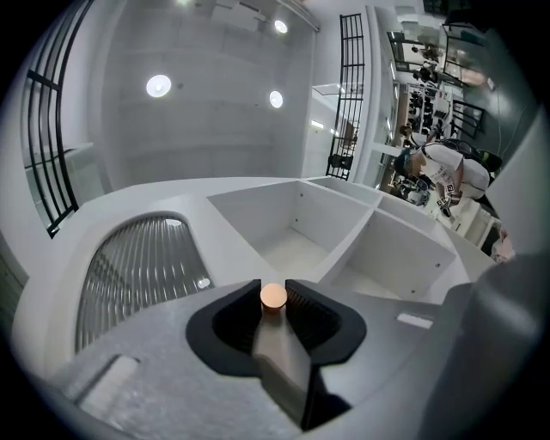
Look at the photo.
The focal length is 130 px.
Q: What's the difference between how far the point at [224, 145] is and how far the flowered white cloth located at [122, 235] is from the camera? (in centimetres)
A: I don't see the flowered white cloth anywhere in the frame.
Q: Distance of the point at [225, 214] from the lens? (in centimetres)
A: I'd say 38 centimetres.
